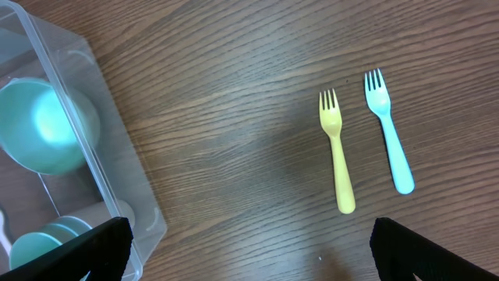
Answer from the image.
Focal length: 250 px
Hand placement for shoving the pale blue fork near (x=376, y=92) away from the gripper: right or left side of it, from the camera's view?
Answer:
left
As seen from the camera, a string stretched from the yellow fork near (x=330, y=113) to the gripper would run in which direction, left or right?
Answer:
left
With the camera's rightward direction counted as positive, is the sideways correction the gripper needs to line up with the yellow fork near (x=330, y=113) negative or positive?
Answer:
positive
